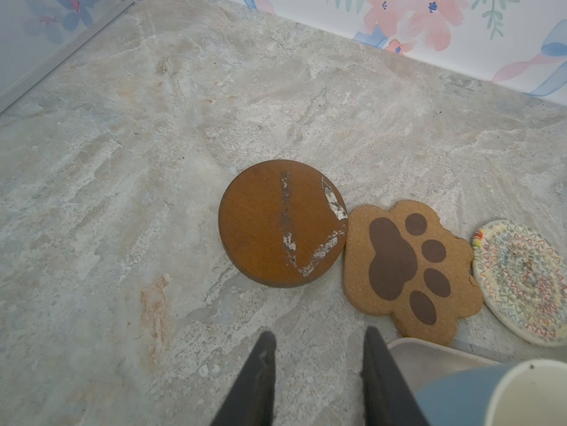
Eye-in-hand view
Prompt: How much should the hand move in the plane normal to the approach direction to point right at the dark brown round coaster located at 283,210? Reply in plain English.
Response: Move the gripper 2.5 cm left and 4.1 cm down.

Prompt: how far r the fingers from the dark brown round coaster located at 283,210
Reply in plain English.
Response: 15.4 cm in a straight line.

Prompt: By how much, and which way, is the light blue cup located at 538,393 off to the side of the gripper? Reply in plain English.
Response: It comes to 10.5 cm right.

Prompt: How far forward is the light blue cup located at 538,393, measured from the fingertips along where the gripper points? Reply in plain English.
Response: About 1.4 cm.

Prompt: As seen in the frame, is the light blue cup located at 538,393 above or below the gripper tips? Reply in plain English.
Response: In the frame, the light blue cup located at 538,393 is below the gripper tips.

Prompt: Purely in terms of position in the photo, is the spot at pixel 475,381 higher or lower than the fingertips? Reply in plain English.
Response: In the photo, the spot at pixel 475,381 appears lower than the fingertips.

